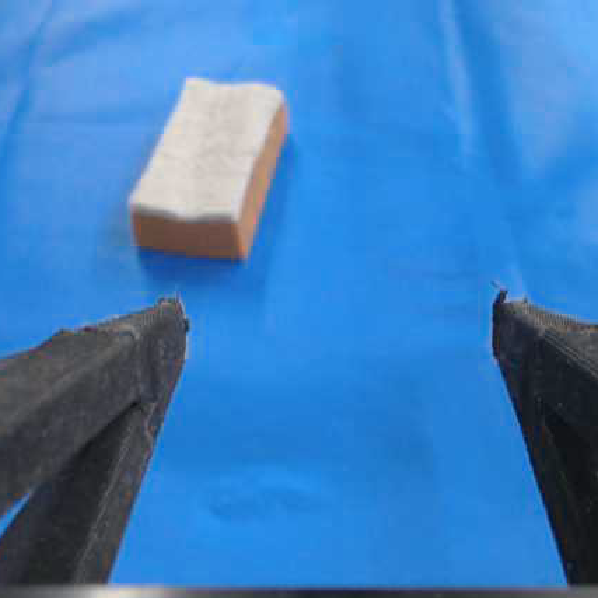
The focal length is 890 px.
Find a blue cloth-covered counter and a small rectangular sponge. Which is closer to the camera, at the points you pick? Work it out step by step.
Blue cloth-covered counter: at (357, 418), depth ~ 37.2 cm
Small rectangular sponge: at (210, 164), depth ~ 44.9 cm
Depths: 37.2 < 44.9
Closer to the camera: blue cloth-covered counter
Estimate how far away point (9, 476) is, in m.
0.098
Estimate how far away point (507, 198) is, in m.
0.466
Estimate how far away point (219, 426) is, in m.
0.371
